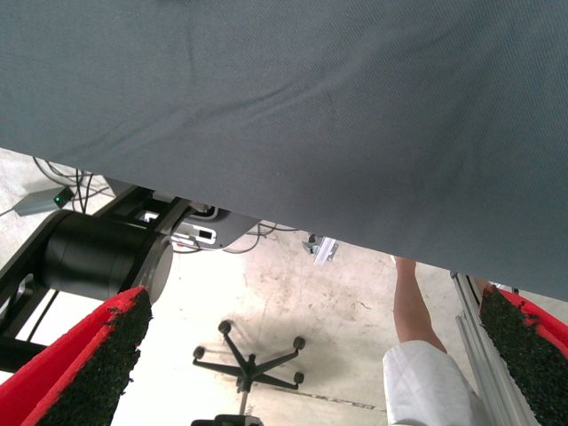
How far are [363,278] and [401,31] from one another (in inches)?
54.24

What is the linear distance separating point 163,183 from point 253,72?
0.096 metres

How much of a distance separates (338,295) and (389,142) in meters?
1.425

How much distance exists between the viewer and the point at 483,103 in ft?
0.574

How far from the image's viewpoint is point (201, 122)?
0.648ft

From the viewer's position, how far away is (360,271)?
4.733 ft

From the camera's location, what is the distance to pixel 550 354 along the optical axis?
0.072 meters

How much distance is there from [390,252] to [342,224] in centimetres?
4.2

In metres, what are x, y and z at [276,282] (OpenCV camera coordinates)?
(-0.049, 0.284, 1.544)

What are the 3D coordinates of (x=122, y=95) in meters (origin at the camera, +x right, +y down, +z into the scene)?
(-0.093, -0.070, 0.191)

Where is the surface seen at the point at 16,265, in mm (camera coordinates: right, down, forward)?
(-345, 59, 430)

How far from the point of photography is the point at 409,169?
203 millimetres

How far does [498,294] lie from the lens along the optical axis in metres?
0.088

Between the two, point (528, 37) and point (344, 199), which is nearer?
point (528, 37)

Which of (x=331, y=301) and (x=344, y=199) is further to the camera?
(x=331, y=301)

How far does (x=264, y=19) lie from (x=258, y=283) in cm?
145.7

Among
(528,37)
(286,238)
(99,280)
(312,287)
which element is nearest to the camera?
(528,37)

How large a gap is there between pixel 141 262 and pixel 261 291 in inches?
45.56

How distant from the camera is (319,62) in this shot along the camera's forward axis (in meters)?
0.171

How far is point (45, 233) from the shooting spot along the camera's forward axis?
472 millimetres

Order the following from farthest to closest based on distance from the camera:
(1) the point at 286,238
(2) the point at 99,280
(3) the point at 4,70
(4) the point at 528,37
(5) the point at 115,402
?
(1) the point at 286,238 > (2) the point at 99,280 > (3) the point at 4,70 > (4) the point at 528,37 > (5) the point at 115,402

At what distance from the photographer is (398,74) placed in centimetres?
17.1

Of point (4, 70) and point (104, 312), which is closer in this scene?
point (104, 312)
